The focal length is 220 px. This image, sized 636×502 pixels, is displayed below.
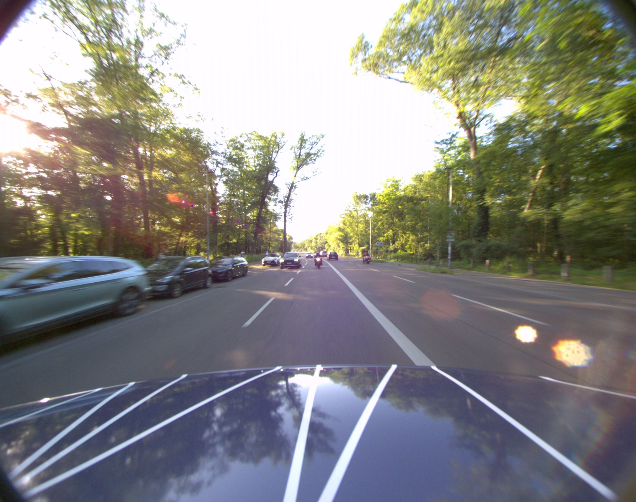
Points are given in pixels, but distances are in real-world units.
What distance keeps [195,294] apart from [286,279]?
5.44 m

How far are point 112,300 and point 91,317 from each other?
54 centimetres

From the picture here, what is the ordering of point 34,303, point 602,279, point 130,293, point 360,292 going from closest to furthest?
point 34,303
point 130,293
point 360,292
point 602,279

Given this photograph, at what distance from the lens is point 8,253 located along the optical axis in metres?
8.00

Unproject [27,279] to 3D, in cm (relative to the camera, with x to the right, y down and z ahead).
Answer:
(-522, 47, 399)

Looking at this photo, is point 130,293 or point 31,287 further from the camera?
point 130,293

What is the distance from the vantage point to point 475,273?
15.8m

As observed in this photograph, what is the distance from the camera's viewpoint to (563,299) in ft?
23.8

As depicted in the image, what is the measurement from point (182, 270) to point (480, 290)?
11.8 m

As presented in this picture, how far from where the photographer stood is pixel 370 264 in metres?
24.9

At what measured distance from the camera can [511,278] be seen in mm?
13243

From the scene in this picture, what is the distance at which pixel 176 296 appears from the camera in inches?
323

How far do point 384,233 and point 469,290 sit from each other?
43.1m

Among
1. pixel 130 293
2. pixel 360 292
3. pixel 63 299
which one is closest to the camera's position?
pixel 63 299

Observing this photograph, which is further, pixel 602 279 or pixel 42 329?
pixel 602 279

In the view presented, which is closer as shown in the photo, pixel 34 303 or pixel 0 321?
pixel 0 321

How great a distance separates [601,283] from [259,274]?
18636 mm

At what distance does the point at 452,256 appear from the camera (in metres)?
26.0

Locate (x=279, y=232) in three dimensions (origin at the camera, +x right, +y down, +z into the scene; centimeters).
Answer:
(-935, -493, 5199)

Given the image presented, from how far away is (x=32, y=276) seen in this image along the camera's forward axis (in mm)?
4117

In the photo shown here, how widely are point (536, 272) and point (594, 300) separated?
310 inches

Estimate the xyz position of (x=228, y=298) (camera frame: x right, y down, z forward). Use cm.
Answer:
(-351, 174, 860)

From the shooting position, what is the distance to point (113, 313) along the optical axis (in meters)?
5.49
